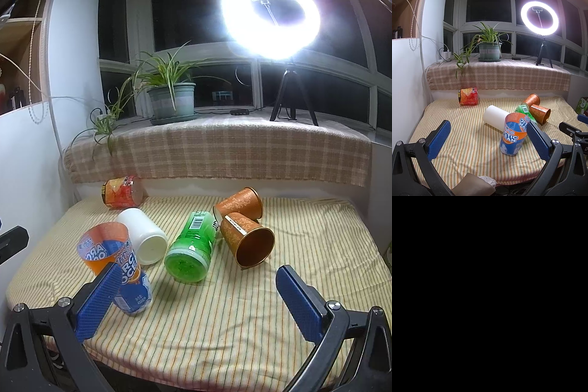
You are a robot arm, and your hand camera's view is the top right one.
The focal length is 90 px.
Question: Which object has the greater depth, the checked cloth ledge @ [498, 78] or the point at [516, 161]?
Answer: checked cloth ledge @ [498, 78]

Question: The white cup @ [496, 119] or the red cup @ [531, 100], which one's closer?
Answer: white cup

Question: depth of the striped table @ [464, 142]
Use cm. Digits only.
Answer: 27.7

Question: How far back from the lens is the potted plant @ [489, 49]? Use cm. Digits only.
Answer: 47.7

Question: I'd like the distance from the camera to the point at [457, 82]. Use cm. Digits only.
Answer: 46.1

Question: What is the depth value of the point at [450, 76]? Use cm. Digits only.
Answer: 44.3

